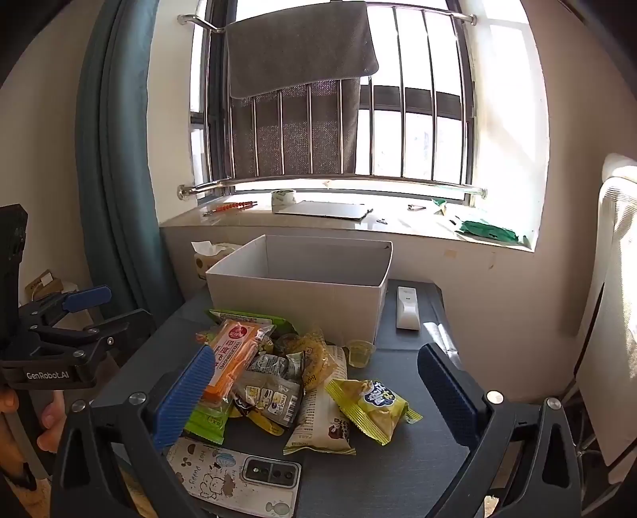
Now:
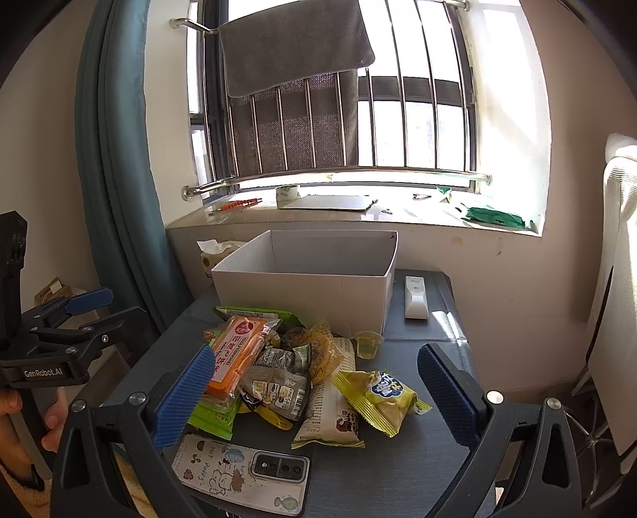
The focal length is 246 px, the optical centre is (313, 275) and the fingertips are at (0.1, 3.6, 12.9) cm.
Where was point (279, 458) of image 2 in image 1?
[271, 463]
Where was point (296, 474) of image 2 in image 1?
[288, 480]
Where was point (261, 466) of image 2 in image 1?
[253, 471]
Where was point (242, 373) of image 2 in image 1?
[236, 378]
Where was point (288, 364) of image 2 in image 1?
[281, 370]
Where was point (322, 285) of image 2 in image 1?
[316, 292]
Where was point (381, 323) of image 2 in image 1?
[373, 333]
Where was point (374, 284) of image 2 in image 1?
[368, 293]
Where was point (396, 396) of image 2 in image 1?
[388, 405]
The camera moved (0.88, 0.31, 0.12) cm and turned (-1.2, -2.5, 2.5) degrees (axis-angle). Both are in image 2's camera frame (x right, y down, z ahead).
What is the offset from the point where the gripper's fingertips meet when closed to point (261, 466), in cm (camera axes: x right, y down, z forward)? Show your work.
In image 1: (253, 471)
Lens distortion: too large to triangulate
Depth ≈ 20.4 cm
Right of the camera ≈ -5.7 cm
Down from the camera ≈ 20.8 cm
Offset = (right, down, depth) − fingertips = (-5.7, 20.8, 20.4) − (0.1, 3.6, 12.9) = (-5.8, 17.2, 7.5) cm
Is that point where the fingertips would close? no
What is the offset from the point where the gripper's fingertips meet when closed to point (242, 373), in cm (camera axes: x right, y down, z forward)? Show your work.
In image 1: (236, 378)
Lens distortion: too large to triangulate
Depth ≈ 25.4 cm
Right of the camera ≈ -8.1 cm
Down from the camera ≈ 11.1 cm
Offset = (right, down, depth) − fingertips = (-8.1, 11.1, 25.4) − (0.1, 3.6, 12.9) = (-8.2, 7.5, 12.5) cm
Is that point where the fingertips would close? no
